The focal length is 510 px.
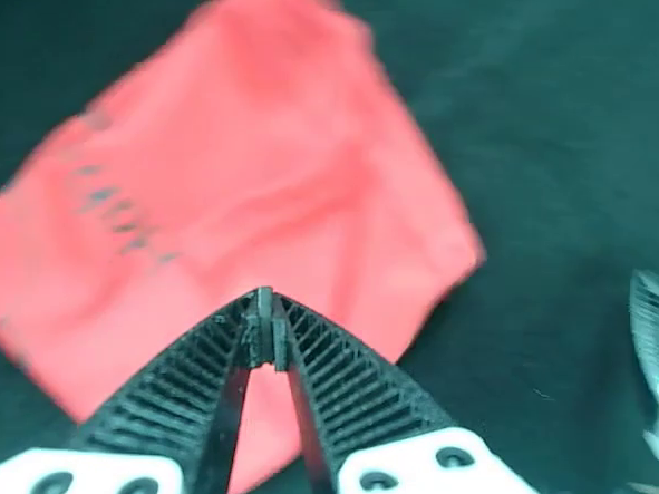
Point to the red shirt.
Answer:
(228, 186)

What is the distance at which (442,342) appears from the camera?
0.218 metres

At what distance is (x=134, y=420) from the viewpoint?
8.5cm

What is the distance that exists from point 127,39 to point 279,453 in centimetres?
18.0

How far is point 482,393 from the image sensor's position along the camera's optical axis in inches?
8.64

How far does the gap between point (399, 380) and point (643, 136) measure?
0.616ft

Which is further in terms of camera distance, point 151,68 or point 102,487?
point 151,68

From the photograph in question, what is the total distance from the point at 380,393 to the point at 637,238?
0.589 feet

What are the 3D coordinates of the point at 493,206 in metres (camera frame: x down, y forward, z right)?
(-0.017, 0.218, 0.070)

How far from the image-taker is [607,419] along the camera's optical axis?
0.224 metres

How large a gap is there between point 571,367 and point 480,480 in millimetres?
169

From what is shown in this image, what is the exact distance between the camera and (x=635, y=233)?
22.2 centimetres

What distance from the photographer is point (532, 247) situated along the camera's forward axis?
0.720 feet

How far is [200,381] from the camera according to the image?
0.097m

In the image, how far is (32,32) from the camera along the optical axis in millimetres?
204

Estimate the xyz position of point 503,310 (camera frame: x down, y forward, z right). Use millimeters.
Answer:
(27, 219, 74)
